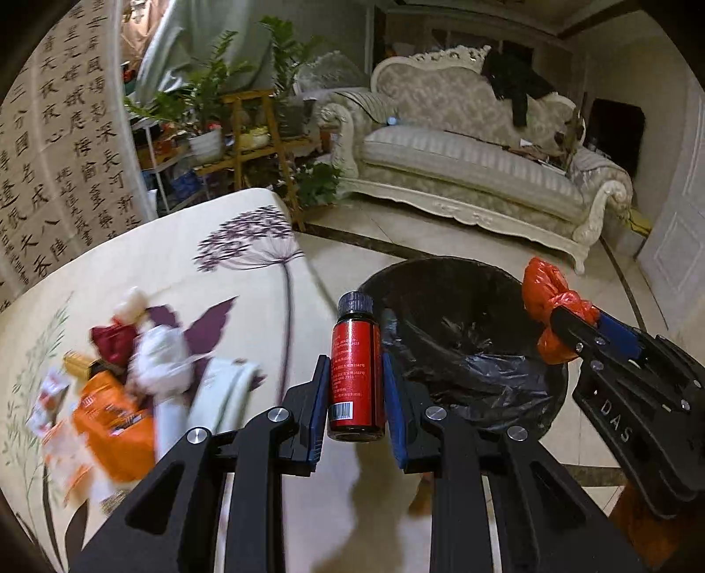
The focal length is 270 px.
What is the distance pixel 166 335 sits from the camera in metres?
0.14

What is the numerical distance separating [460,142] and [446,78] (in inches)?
28.12

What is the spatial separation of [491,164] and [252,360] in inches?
54.34

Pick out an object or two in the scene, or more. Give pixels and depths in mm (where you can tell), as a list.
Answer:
- orange packet (110, 432)
- red bottle (356, 375): 104 mm
- floral tablecloth (176, 265): 236 mm

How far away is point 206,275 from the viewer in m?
0.22

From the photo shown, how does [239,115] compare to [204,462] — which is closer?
[204,462]

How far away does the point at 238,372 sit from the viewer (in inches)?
5.92

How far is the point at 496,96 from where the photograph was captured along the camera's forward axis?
1.25m

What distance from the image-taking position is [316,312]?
0.634 feet

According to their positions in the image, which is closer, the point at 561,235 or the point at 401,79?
the point at 561,235

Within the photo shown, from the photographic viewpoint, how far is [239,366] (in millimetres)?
155

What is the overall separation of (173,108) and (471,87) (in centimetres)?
177.0

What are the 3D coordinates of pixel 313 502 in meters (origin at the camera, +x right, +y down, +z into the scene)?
(-0.021, 0.103, 0.105)

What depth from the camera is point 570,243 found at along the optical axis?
45.09 inches

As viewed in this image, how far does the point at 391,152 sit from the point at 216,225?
1220 mm

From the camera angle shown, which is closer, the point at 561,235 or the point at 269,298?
the point at 269,298

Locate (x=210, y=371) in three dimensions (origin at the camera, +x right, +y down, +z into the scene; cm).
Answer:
(-9.3, 4.8, 15.1)

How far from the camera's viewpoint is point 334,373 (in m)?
0.11
